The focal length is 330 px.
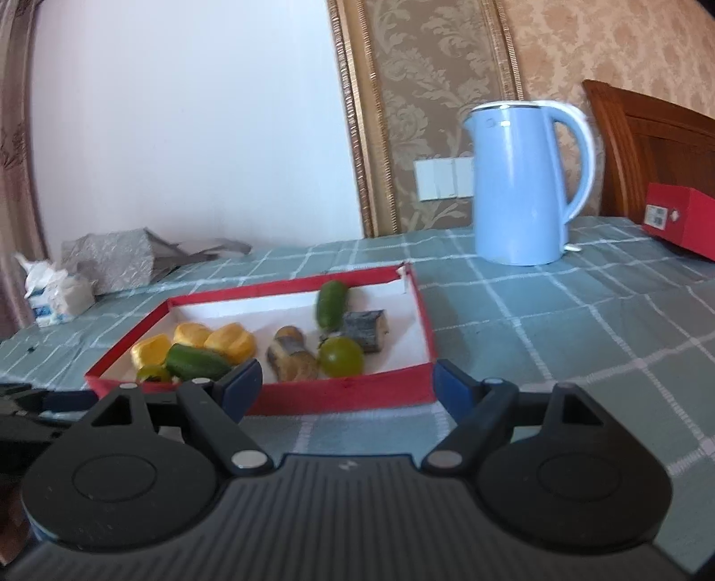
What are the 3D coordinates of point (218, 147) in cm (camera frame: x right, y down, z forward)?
(-34.3, -36.3, 79.8)

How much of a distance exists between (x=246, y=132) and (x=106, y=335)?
24.18 inches

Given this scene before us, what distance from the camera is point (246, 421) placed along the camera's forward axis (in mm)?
225

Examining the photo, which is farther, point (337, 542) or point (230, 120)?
point (230, 120)

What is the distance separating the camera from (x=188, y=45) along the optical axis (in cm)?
69.0

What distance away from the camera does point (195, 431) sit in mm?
68

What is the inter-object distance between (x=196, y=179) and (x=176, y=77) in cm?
32.7

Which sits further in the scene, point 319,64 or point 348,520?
point 319,64

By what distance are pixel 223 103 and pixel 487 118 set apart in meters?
0.681

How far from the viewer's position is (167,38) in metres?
0.680

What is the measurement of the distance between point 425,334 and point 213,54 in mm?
910

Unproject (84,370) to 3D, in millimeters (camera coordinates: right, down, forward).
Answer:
(-330, 110, 312)

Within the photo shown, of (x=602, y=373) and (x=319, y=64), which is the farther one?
(x=319, y=64)

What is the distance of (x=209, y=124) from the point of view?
2.548 ft

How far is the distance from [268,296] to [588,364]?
0.349 m

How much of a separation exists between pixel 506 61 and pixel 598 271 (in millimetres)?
550

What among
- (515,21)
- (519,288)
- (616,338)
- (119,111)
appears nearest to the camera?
(616,338)

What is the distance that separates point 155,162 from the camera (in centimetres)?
81.9

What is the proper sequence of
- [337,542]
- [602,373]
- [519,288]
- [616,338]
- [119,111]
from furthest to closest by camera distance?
[119,111] > [519,288] > [616,338] > [602,373] > [337,542]

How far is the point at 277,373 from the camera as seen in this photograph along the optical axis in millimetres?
247

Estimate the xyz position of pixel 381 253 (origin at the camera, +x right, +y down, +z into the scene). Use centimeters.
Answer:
(6.2, -5.2, 58.2)

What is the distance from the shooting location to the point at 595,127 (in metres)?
0.646

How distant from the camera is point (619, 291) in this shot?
0.977ft
